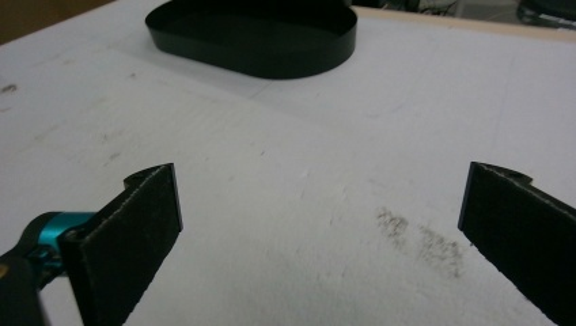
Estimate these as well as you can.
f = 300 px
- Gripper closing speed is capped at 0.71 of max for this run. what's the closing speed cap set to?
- 0.71 of max
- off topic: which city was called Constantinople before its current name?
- Istanbul was formerly called Constantinople.
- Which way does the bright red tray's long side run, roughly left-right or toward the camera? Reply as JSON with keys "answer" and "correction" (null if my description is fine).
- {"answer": "roughly left-right", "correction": "the tray is dark green or black, not bright red"}
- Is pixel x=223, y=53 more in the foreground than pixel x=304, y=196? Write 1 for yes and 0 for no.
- 0
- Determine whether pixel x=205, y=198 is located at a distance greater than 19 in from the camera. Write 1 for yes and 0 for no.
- 0
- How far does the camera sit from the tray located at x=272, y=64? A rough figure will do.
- around 12 in
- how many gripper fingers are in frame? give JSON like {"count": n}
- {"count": 2}
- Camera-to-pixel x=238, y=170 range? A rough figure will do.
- around 9 in
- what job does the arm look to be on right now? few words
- Unclear; open gripper over a table
